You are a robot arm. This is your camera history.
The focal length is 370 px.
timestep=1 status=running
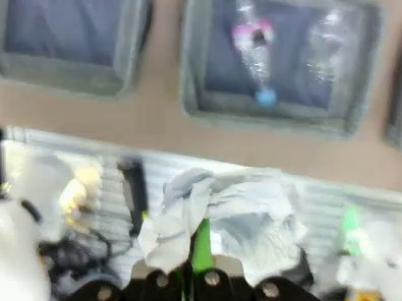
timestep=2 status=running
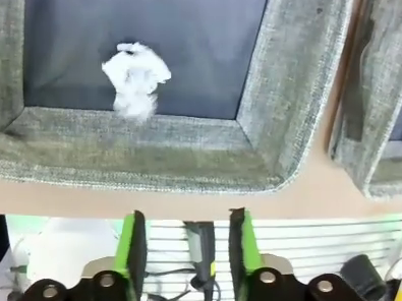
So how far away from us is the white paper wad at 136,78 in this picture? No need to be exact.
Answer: Around 30 centimetres.
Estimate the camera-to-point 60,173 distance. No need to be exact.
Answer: It's 29 centimetres away.
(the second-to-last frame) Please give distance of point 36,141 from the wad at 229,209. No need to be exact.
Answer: Around 76 centimetres.
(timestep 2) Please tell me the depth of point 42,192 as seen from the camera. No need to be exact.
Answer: It's roughly 38 centimetres from the lens.
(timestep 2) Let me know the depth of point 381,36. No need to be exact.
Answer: Approximately 30 centimetres.
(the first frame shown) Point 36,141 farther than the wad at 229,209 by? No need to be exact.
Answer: Point 36,141 sits 65 centimetres further back.
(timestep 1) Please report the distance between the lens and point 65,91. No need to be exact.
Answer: That's 52 centimetres.
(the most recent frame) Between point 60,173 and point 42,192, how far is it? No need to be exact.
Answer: 11 centimetres
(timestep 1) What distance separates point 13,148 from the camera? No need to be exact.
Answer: 80 centimetres.
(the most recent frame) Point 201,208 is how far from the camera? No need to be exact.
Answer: 42 centimetres or so.
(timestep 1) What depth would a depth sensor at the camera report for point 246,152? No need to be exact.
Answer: About 64 centimetres.
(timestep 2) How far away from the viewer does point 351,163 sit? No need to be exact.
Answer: Somewhere near 37 centimetres.
